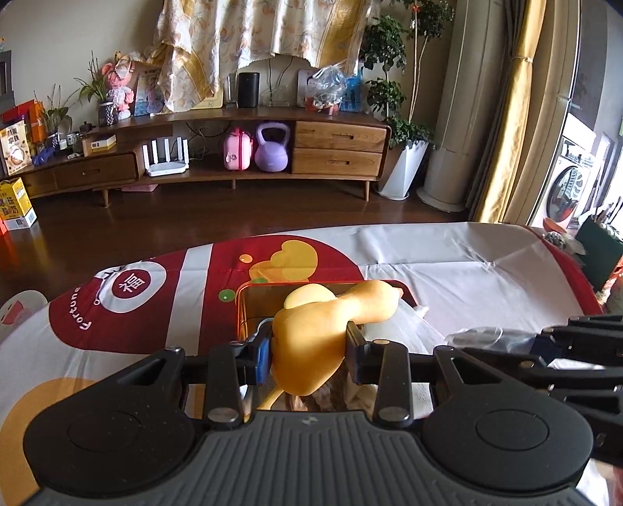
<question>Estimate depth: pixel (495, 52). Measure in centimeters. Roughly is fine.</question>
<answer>106 cm</answer>
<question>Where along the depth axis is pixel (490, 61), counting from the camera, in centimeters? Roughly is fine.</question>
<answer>111 cm</answer>
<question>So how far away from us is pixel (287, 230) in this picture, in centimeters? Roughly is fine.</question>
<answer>139 cm</answer>
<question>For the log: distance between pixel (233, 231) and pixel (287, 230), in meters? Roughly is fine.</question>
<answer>0.26 m</answer>
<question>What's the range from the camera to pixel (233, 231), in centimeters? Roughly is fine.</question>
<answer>135 cm</answer>
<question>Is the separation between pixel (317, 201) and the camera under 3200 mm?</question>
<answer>yes</answer>
